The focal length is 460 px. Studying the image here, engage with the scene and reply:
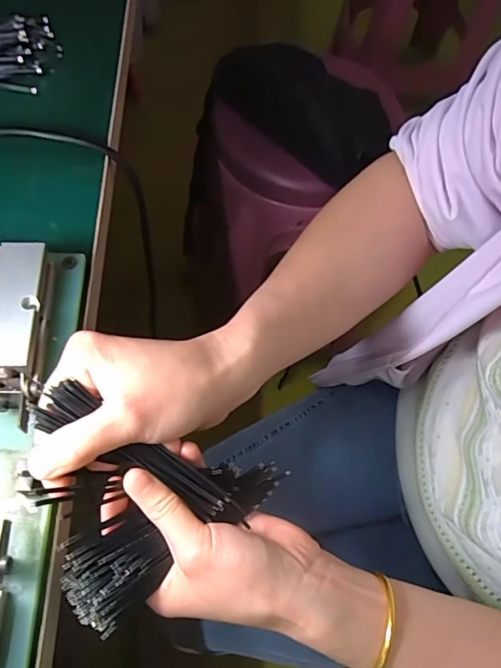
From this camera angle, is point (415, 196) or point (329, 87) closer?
point (415, 196)

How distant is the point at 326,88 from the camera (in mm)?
710

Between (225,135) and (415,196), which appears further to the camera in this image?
(225,135)

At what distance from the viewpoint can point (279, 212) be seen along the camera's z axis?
29.09 inches

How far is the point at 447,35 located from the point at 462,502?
163.5 cm

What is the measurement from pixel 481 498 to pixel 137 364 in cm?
23.6

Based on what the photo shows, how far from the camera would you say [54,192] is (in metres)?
0.324

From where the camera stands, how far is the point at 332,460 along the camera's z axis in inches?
17.51

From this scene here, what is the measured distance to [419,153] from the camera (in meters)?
0.317

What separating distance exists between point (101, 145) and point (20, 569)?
0.893ft

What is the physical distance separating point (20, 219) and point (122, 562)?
0.735ft

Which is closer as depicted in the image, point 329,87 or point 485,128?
point 485,128

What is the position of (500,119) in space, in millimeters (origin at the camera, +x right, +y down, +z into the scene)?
(120, -97, 266)

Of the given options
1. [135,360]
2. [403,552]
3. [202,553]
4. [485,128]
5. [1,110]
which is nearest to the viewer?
[202,553]

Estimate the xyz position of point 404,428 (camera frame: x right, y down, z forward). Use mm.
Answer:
(145, 94, 439)

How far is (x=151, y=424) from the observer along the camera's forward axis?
0.673ft

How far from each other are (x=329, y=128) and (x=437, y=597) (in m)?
0.626

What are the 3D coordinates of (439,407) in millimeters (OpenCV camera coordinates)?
(151, 64, 380)

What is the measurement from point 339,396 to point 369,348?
84 mm

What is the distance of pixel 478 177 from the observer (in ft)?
0.933

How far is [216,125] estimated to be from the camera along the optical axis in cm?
71.2

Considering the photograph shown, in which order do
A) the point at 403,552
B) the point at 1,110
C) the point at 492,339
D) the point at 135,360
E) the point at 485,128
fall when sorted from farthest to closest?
1. the point at 403,552
2. the point at 1,110
3. the point at 492,339
4. the point at 485,128
5. the point at 135,360

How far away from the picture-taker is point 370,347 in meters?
0.422
